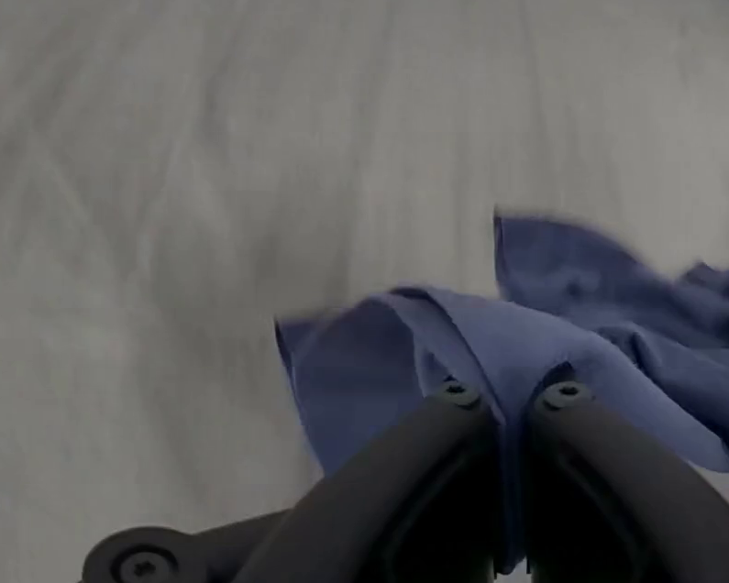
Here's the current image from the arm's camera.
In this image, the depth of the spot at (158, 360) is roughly 27 centimeters.
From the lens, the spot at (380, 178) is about 35 centimeters away.
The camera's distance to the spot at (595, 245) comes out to 36 centimeters.
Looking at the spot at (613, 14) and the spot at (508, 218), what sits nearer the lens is the spot at (508, 218).
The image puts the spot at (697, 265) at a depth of 39 centimeters.
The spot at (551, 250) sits 35 centimeters from the camera.
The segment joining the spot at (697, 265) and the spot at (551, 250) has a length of 16 centimeters.
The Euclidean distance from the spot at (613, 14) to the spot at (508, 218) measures 44 centimeters.
